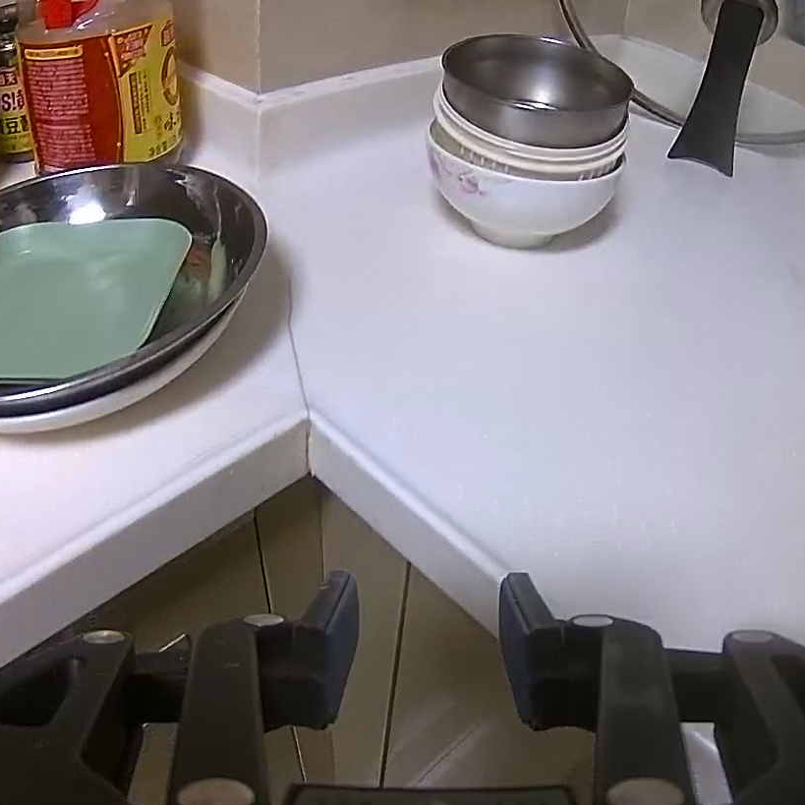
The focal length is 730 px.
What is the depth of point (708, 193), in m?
0.566
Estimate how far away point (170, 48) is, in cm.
43.8
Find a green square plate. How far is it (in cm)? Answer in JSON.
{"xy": [48, 300], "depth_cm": 35.7}
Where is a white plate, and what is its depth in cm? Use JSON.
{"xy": [76, 415], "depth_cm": 28.1}
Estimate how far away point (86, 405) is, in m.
0.280
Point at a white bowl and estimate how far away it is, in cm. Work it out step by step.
Location: (512, 211)
Opposite edges: (436, 183), (603, 209)
Size in the image = √((603 − 436)² + (209 − 183)²) = 169 px
Actual size ≈ 10.2 cm
Depth = focal length × actual size / size in the image = 730 × 10.2 / 169 = 44.1 cm
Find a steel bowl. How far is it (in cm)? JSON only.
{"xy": [223, 220], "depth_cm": 36.9}
